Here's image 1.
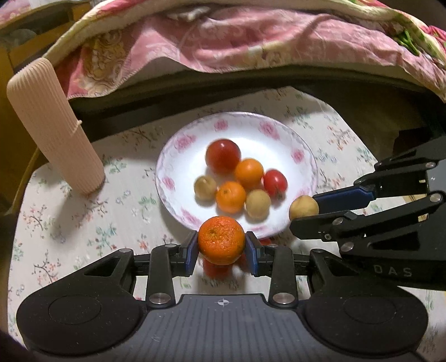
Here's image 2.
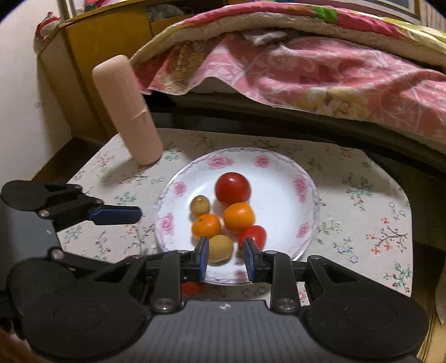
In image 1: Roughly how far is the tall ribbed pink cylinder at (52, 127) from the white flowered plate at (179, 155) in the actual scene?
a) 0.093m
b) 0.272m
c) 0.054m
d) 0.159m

d

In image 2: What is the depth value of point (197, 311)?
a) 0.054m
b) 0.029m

a

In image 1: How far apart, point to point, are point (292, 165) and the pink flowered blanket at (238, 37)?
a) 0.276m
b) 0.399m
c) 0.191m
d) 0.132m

c

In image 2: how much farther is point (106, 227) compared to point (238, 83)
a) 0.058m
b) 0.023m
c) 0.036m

c

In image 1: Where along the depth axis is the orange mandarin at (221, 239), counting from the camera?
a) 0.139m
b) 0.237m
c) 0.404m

a

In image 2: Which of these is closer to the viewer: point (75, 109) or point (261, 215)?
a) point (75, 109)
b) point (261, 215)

b

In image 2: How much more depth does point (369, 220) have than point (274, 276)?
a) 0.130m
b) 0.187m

a

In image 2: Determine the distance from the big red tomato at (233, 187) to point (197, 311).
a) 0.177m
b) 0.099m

a

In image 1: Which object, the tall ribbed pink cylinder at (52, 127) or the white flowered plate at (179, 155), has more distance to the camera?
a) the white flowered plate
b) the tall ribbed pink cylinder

a

